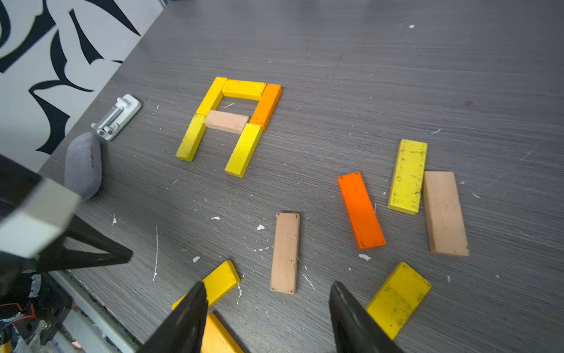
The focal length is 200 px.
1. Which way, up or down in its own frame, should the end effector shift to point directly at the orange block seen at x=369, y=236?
It's down.
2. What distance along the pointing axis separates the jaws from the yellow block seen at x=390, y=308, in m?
The yellow block seen at x=390, y=308 is 0.063 m ahead.
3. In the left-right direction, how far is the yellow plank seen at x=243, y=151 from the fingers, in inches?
Something like 2.0 in left.
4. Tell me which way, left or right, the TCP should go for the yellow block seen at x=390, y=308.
Should be right.
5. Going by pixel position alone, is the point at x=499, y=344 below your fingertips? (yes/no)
Yes.
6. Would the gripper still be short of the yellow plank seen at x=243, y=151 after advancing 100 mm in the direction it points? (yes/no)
yes
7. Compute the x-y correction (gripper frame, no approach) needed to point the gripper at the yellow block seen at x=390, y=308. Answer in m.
It's 0.119 m right and 0.112 m down.
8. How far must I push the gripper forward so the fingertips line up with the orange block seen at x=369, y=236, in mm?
About 115 mm.
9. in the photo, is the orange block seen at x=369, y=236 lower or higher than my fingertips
The orange block seen at x=369, y=236 is higher in the photo.
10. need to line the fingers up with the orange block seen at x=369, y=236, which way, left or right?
Right, as far as I can tell.
